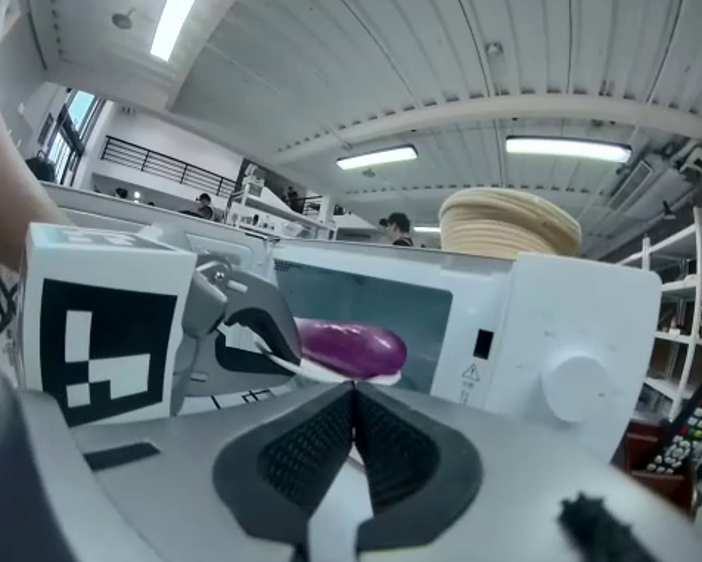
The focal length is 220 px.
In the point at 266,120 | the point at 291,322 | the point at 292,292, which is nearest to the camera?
the point at 291,322

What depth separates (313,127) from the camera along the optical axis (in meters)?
2.591

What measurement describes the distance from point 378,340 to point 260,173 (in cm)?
365.3

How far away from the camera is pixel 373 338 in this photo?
177 mm

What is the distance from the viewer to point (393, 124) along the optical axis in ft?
6.835

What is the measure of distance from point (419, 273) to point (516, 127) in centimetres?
267.2

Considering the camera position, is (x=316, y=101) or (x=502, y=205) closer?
(x=502, y=205)

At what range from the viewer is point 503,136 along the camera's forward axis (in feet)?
6.083

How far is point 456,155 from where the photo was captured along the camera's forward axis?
2446mm

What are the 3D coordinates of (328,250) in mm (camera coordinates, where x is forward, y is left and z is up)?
(270, 28, 38)

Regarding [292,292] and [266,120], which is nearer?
[292,292]

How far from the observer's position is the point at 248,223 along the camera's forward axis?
3229 millimetres

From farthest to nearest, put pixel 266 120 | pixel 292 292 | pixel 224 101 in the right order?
pixel 266 120
pixel 224 101
pixel 292 292

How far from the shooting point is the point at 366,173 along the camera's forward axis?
3256 mm

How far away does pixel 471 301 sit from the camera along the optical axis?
163mm

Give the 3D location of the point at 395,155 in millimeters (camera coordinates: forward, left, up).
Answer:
(2333, -519, 1454)

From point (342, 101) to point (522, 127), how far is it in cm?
193.1

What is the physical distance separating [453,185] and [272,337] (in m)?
3.783

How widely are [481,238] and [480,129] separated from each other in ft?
8.445

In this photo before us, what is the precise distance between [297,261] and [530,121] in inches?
104.33

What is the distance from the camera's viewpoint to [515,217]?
216 millimetres

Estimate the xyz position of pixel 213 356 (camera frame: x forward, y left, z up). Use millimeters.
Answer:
(132, 92, -51)
